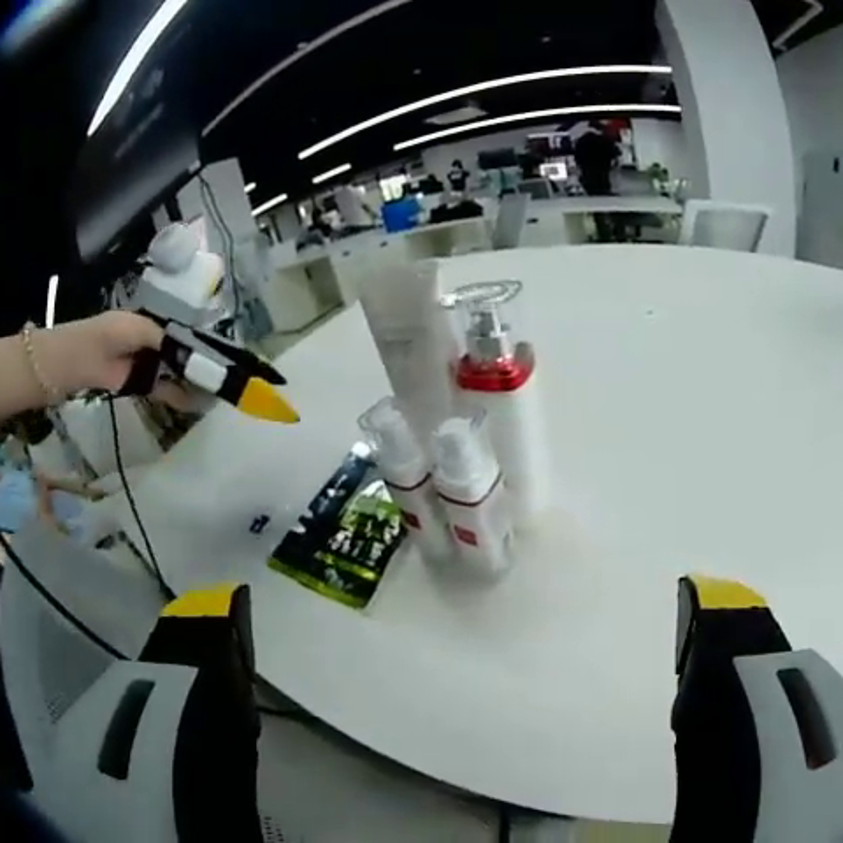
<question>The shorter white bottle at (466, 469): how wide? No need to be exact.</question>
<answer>3 cm</answer>
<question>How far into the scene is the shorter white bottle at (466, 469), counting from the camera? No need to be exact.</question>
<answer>18 cm</answer>
